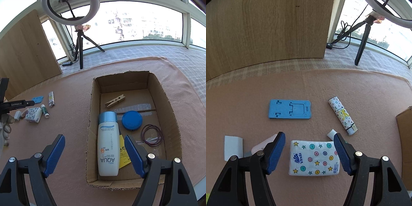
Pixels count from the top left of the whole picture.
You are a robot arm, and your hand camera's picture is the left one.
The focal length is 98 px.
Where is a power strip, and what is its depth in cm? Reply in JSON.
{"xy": [66, 63], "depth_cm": 49.9}
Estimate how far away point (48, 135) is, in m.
0.28
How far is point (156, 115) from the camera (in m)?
0.21
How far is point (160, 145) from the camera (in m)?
0.17
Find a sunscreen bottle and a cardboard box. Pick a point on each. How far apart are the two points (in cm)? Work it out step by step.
Sunscreen bottle: pixel (108, 146), depth ≈ 18.0 cm
Cardboard box: pixel (171, 114), depth ≈ 15.1 cm
Gap in the image plane ≈ 14.2 cm
Depth gap = 18.0 - 15.1 = 2.9 cm
Total distance = √(gap in the image plane² + depth gap²) = √(14.2² + 2.9²) = 14.5 cm
